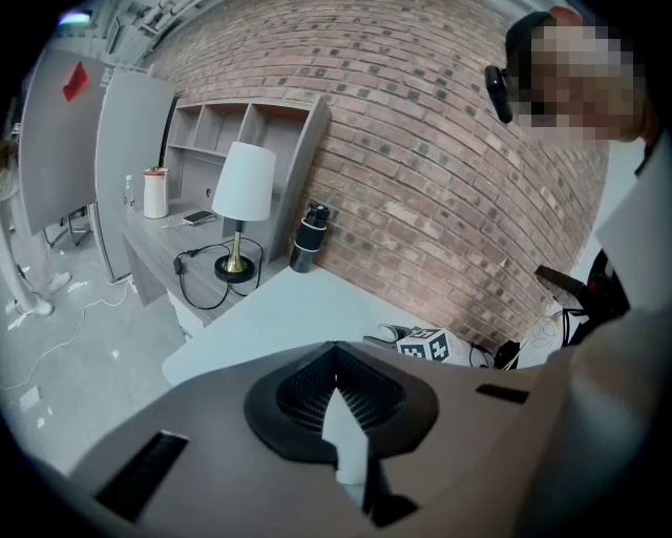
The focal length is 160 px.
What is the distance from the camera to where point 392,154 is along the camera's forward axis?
45.5cm

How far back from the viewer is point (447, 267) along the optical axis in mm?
539

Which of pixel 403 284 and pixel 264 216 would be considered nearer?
pixel 264 216

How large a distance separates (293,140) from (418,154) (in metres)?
0.45

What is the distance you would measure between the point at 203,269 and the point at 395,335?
1.971 ft

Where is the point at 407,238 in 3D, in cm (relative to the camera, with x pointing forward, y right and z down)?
(54.6, 27.0, -10.3)

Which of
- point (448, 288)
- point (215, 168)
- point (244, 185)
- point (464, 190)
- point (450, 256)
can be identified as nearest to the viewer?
point (244, 185)

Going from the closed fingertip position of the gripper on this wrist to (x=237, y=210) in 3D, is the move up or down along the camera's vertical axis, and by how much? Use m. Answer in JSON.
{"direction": "up", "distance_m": 0.182}

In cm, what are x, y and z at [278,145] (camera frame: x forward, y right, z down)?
(51.1, -21.5, -46.9)

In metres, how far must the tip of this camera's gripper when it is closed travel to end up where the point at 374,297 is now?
0.57

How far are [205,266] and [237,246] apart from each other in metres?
0.14

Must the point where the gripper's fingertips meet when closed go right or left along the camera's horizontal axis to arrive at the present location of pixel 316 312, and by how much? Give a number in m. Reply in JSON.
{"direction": "left", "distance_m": 0.060}

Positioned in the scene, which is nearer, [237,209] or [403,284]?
[237,209]

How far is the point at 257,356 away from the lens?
0.28 metres

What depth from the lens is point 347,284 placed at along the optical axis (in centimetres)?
65.6

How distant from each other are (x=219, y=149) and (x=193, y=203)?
1.248ft

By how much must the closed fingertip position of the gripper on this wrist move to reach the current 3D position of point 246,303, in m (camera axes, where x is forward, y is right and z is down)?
(0.270, -0.238, 0.044)

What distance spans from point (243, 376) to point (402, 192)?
0.60 metres

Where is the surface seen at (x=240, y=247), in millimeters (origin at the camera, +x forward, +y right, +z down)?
(596, -382, -77)

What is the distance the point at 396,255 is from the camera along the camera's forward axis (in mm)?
582

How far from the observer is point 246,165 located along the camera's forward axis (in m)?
0.29

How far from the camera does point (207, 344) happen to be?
0.824 feet

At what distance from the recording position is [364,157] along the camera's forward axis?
1.582 ft

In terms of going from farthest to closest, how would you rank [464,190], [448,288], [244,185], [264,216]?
[448,288]
[464,190]
[264,216]
[244,185]

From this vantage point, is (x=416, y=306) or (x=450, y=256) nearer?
(x=450, y=256)

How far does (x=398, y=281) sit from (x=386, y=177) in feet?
1.30

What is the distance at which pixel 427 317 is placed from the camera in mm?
638
